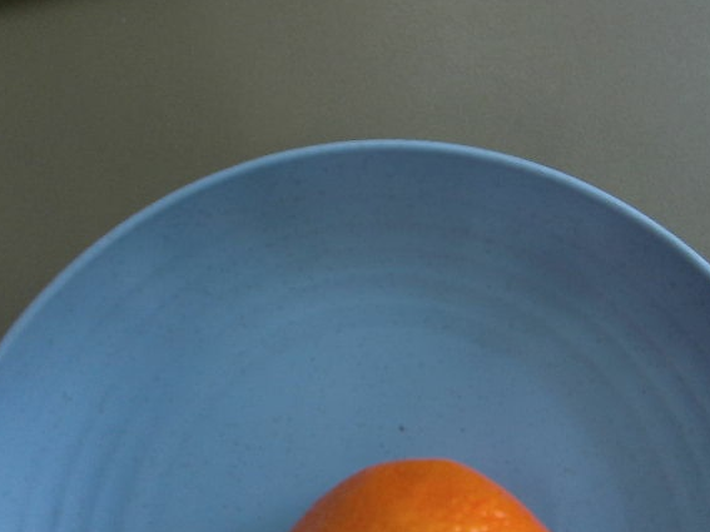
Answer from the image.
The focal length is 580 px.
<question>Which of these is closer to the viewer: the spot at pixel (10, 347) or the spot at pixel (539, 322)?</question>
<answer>spot at pixel (10, 347)</answer>
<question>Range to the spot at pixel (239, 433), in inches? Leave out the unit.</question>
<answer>6.5</answer>
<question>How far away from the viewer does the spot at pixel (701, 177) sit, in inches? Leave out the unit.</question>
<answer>7.0</answer>
